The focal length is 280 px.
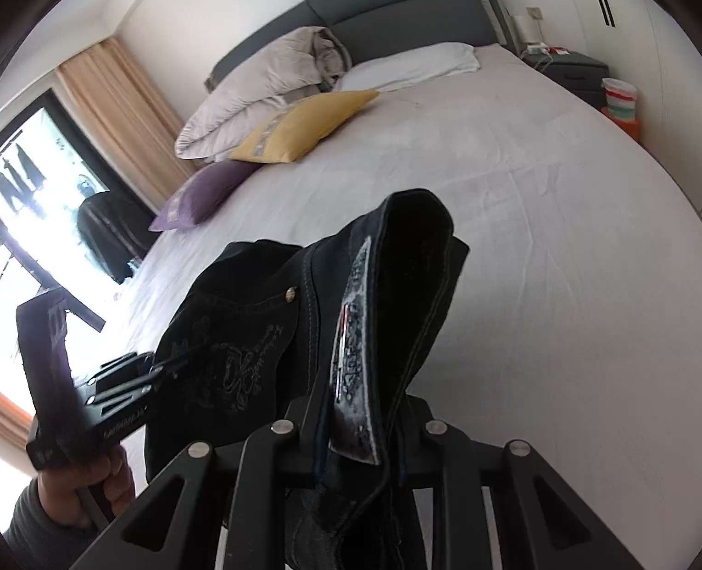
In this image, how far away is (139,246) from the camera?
4.762 ft

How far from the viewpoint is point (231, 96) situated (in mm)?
1135

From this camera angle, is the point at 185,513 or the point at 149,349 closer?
the point at 185,513

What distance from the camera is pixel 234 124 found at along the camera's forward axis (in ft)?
4.179

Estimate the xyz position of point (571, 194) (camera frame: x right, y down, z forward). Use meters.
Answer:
(0.297, -0.129, 0.282)

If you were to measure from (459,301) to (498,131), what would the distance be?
0.422 metres

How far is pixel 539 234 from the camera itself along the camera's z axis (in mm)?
273

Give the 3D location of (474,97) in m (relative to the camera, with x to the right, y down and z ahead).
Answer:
(0.348, -0.546, 0.624)

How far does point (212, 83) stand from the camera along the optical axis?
155.8cm

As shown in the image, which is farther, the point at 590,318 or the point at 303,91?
the point at 303,91

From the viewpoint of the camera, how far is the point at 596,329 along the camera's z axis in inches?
7.09

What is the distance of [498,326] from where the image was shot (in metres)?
0.236

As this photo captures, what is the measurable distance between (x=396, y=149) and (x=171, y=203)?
891 millimetres

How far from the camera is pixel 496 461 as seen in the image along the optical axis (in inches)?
2.47

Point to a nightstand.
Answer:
(575, 72)

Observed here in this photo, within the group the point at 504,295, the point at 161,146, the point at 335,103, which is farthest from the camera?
the point at 161,146

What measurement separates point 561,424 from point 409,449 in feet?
0.604

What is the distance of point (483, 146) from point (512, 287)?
0.335 m
